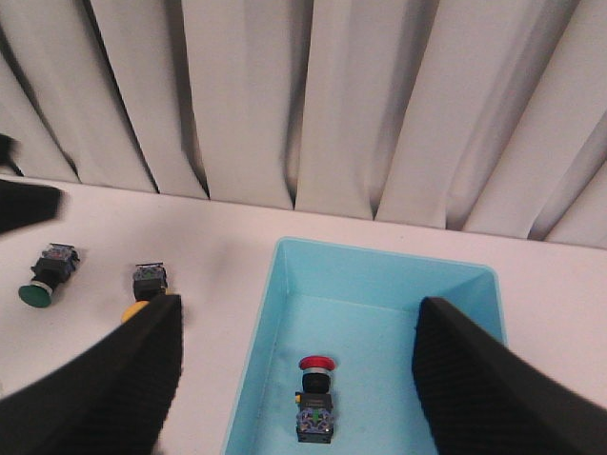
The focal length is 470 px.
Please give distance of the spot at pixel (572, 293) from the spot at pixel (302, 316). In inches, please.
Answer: about 13.7 inches
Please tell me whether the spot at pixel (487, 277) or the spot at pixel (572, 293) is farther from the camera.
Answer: the spot at pixel (572, 293)
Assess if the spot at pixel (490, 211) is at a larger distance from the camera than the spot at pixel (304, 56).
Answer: yep
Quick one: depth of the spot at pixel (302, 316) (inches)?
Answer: about 22.6 inches
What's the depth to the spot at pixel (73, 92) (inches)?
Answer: about 21.7 inches
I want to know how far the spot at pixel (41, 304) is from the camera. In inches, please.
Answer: about 22.5 inches
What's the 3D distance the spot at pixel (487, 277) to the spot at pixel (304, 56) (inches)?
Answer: about 12.0 inches
